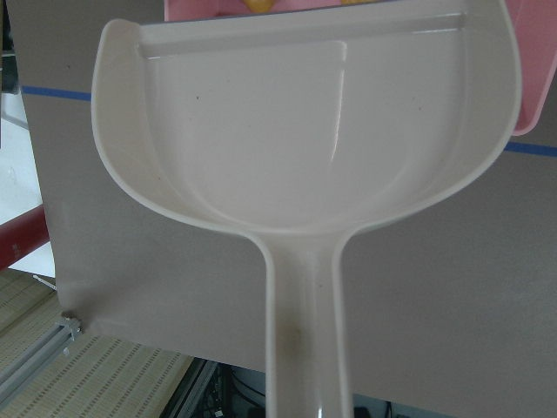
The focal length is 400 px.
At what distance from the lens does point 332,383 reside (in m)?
0.139

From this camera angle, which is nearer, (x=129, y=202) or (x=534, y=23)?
(x=534, y=23)

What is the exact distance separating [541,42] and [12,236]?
0.648 metres

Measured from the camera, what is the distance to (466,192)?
0.453m

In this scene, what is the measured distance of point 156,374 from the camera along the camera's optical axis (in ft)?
3.362

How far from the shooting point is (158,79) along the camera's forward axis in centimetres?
24.0

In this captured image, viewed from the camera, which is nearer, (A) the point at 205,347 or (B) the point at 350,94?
(B) the point at 350,94

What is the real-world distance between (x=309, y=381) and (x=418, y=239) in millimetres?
382

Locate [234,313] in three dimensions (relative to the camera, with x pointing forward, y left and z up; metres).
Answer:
(0.600, 0.066, -0.152)

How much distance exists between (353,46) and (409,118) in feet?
0.179

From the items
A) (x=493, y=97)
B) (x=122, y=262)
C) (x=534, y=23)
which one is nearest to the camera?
(x=493, y=97)

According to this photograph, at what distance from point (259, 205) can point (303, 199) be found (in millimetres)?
23

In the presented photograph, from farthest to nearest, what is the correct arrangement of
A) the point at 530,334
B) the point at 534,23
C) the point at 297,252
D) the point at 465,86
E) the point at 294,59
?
the point at 530,334 > the point at 534,23 > the point at 294,59 > the point at 465,86 > the point at 297,252

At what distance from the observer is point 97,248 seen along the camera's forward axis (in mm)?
612

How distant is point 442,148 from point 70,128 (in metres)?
0.497

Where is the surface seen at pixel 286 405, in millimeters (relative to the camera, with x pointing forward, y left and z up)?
(136, -3, -65)

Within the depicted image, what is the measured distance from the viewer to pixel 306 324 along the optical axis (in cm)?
14.8

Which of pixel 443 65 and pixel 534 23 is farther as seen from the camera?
pixel 534 23

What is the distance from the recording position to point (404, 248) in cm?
49.8

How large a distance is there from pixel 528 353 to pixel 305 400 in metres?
0.496

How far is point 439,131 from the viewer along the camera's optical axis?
21.5cm

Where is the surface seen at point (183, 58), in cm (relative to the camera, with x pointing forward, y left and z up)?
(24.2, 5.7, 9.1)

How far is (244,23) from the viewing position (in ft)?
0.777
